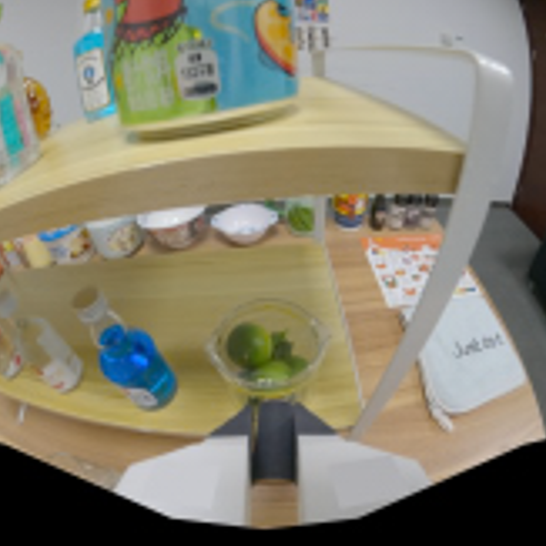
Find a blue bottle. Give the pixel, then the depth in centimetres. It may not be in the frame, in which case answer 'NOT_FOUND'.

x=132, y=363, 15 centimeters

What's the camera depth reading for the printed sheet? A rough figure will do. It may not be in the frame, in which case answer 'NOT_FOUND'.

roughly 51 centimeters

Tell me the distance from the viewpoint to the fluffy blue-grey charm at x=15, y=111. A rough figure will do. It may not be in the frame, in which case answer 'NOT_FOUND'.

NOT_FOUND

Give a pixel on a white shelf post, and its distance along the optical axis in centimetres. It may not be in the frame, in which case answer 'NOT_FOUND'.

x=460, y=209, 6 centimeters

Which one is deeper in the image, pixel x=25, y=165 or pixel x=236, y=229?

pixel x=236, y=229

